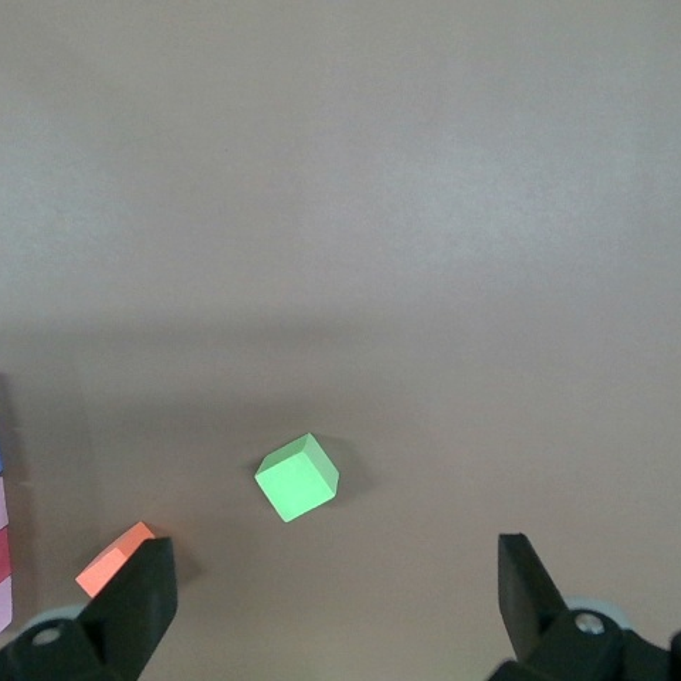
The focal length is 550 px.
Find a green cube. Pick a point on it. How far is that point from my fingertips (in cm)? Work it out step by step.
Where the fingertips would meet: pixel (338, 542), depth ~ 16.4 cm
Green cube: pixel (297, 475), depth ~ 55.4 cm
Ahead = object depth - fingertip depth = 55.4 - 16.4 = 39.0 cm
Right of the fingertips ~ -6.8 cm
Down from the fingertips ~ 7.5 cm
Straight-line distance = sqrt(ahead**2 + right**2 + down**2) = sqrt(39.0**2 + (-6.8)**2 + 7.5**2) = 40.3 cm
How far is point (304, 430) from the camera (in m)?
0.608
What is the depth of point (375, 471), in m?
0.615
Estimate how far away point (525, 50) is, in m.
0.539
